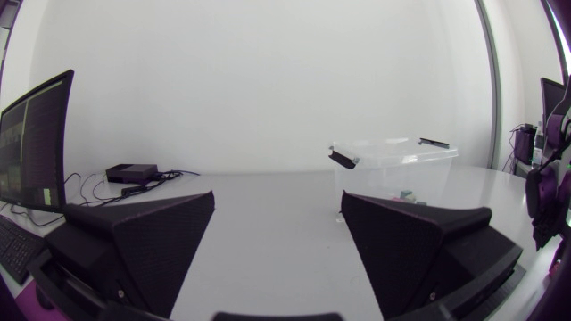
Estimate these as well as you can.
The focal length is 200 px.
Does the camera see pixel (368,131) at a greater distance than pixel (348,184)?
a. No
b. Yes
b.
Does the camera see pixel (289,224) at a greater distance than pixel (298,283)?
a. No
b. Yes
b.
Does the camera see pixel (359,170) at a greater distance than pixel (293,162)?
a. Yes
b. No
b.
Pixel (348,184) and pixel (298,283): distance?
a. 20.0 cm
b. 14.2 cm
a.
